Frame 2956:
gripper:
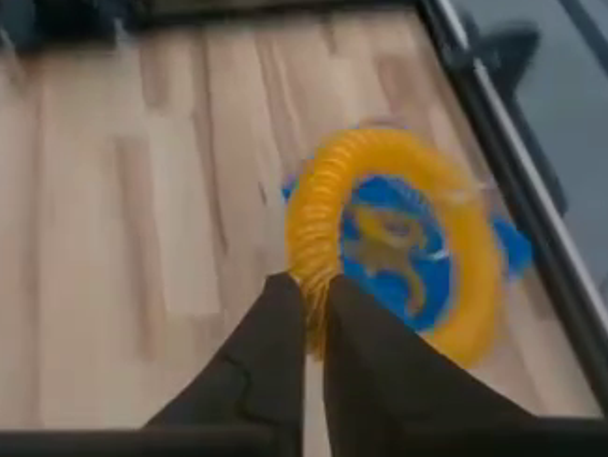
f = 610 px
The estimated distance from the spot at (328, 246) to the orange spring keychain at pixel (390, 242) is 39.1 centimeters.
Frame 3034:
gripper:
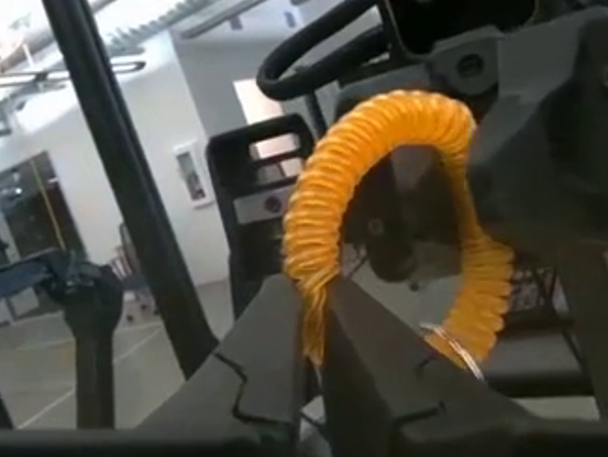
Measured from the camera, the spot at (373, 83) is 17.5 centimeters away.
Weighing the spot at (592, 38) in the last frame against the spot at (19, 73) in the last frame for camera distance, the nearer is the spot at (592, 38) in the last frame.
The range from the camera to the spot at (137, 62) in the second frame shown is 528.0 centimeters.
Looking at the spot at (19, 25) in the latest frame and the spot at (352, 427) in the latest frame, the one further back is the spot at (19, 25) in the latest frame.
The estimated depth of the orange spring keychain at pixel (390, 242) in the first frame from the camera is 49.2 centimeters.
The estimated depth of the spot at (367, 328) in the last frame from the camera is 8.4 centimeters.
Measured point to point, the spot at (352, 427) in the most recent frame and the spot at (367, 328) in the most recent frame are 1.3 centimeters apart.
